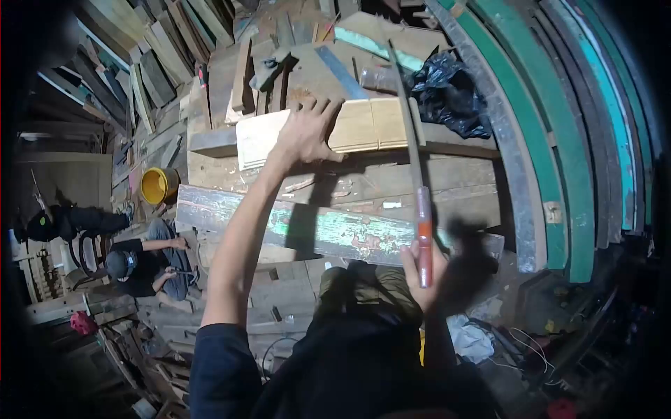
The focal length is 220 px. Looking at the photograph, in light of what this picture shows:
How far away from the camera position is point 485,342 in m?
0.963

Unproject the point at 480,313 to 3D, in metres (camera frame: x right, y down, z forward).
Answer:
(1.160, 0.878, 1.346)

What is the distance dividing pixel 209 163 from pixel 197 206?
13.2cm

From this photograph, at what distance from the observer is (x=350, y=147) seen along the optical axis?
0.399 meters

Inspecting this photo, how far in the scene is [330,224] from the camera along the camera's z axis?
0.480 metres

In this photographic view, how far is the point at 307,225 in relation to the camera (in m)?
0.532

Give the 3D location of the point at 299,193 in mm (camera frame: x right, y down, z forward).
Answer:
(-103, -34, 529)

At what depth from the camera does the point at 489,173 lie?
53.9 centimetres

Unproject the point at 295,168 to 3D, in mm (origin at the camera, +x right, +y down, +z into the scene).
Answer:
(-113, -98, 523)

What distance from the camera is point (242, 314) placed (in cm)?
24.5

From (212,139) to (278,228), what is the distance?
26.2 cm

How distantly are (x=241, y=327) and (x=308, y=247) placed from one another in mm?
312

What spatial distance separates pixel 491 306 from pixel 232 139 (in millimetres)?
2029

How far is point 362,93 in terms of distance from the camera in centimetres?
49.8

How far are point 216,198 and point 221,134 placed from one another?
15.9 centimetres

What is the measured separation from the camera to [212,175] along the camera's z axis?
524 millimetres

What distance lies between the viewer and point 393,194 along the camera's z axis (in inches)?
21.25
